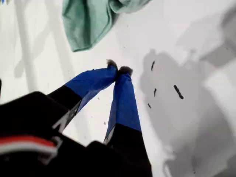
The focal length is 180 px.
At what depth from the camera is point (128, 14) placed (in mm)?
219
